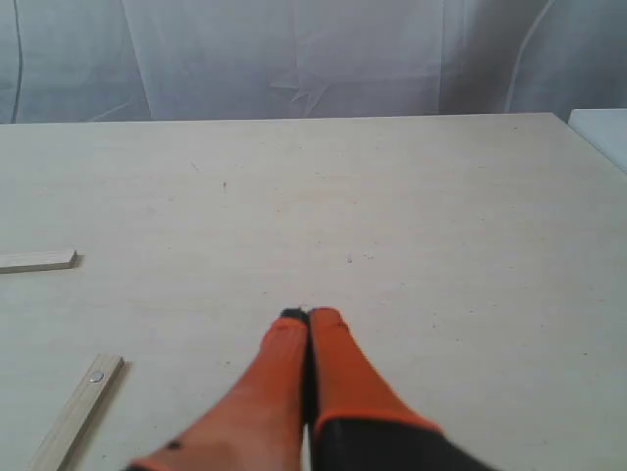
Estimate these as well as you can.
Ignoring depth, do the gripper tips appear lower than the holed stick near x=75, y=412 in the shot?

no

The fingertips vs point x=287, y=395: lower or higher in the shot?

higher

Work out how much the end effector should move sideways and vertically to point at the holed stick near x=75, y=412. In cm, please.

left: 14.2 centimetres; down: 14.5 centimetres

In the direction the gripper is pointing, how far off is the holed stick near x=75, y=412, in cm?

13.7 centimetres

